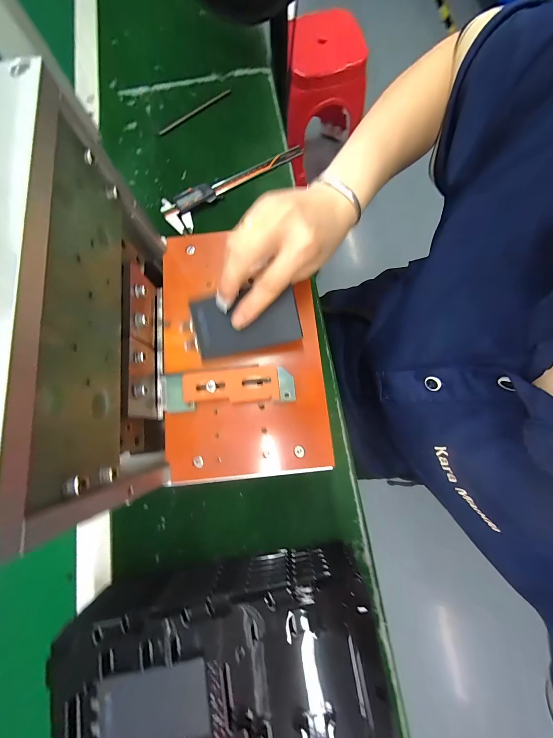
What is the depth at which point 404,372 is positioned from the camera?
22.7 cm

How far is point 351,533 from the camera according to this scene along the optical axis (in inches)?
12.27

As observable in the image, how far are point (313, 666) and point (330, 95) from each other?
4.555ft

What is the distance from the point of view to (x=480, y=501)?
18.9 cm

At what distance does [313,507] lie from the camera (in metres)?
0.34

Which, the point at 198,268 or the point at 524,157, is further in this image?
the point at 198,268

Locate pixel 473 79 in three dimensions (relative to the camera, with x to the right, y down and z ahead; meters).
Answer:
(0.163, -0.240, 0.218)

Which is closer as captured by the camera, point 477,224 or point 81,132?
point 81,132

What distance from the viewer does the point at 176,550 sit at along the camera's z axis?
31.0 centimetres

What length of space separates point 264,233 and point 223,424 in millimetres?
154

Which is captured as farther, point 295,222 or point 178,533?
point 178,533

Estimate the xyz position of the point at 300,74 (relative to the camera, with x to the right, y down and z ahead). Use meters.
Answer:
(0.076, -0.947, 0.850)

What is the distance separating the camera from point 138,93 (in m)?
0.45

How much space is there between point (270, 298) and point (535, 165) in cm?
18.6

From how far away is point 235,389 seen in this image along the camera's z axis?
0.720 feet

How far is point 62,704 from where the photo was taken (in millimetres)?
216

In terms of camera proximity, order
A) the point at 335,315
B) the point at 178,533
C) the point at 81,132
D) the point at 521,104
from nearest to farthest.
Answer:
the point at 81,132
the point at 521,104
the point at 178,533
the point at 335,315

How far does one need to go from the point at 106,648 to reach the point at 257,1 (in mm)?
824

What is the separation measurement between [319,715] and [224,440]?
0.24m

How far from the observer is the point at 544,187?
15.6cm

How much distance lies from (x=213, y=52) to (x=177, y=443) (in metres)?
0.67

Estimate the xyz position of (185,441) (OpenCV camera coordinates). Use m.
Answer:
(-0.078, 0.062, 0.225)

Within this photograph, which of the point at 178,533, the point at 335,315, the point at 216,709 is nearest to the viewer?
the point at 216,709
